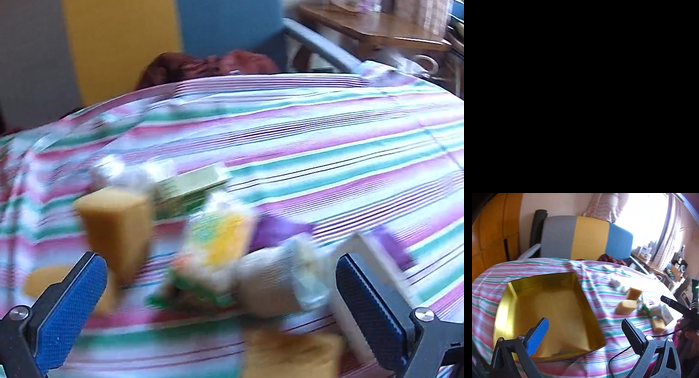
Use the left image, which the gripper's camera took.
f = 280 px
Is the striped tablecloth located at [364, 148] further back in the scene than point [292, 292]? yes
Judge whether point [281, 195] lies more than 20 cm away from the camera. yes
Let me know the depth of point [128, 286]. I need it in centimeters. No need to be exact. roughly 24 cm
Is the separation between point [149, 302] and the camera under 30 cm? yes
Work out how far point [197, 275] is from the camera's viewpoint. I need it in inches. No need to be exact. roughly 8 in
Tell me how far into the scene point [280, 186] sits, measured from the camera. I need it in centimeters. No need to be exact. roughly 33 cm
